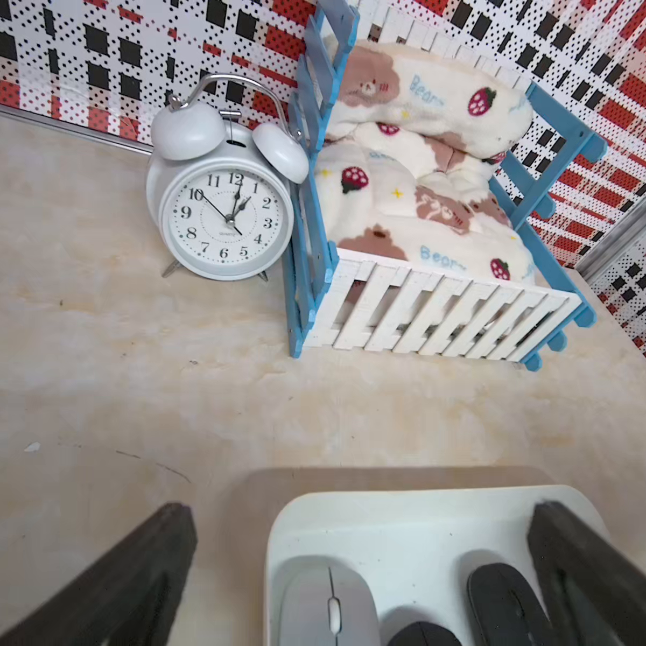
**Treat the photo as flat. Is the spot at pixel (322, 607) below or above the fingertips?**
below

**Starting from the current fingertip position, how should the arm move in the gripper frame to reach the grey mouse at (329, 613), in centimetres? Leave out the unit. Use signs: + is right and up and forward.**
(-1.5, -13.2, 4.4)

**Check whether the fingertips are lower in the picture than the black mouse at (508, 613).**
no

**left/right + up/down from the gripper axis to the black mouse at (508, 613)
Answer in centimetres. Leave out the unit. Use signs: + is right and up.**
(9.6, -17.0)

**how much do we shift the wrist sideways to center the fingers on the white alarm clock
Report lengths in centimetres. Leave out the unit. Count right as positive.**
-10.0

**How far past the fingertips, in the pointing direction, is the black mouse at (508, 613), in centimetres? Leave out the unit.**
6.3

